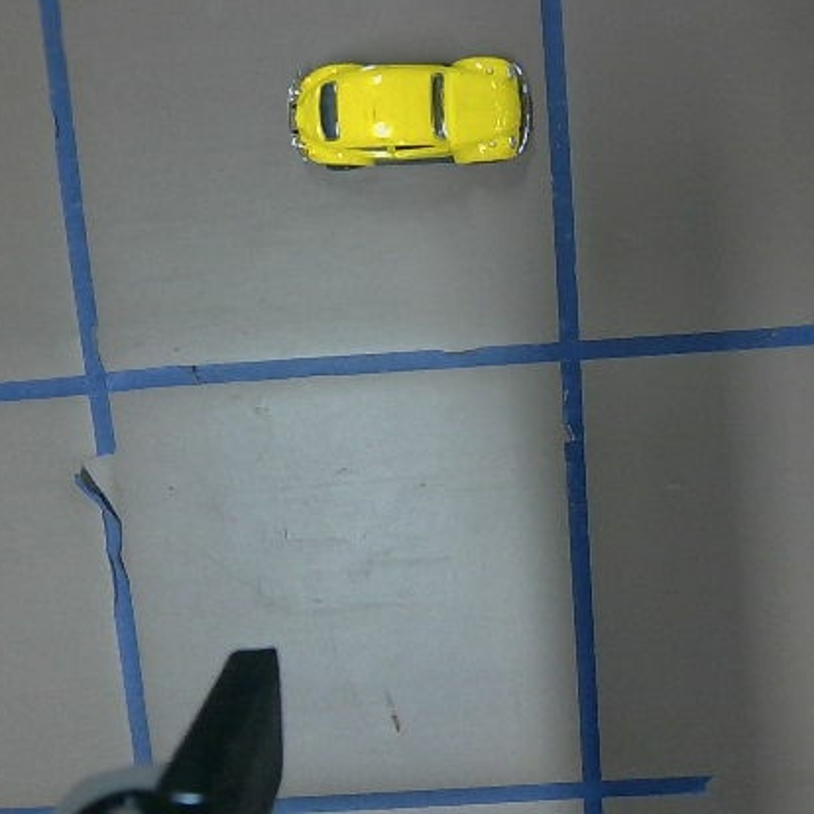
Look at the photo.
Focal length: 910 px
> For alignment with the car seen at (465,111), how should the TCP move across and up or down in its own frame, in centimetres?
Left 2.2cm, up 13.4cm.
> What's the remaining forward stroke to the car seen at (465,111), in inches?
10.6in.
